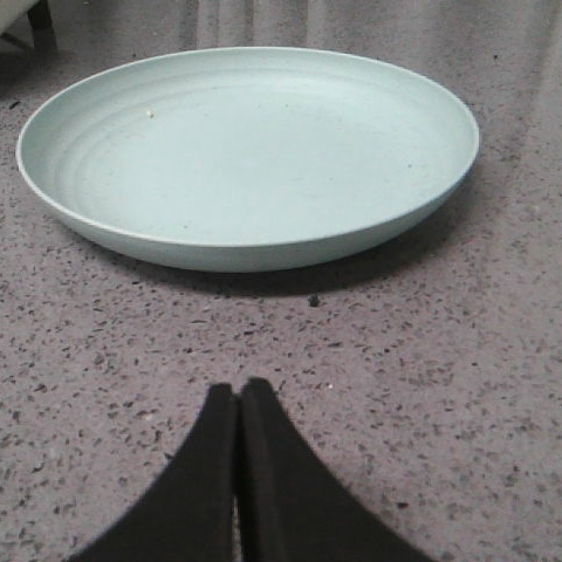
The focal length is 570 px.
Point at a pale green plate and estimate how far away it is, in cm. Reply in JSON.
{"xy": [245, 158], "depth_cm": 28.3}
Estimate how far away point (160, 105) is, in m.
0.330
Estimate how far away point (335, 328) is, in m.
0.193
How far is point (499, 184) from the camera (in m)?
0.265
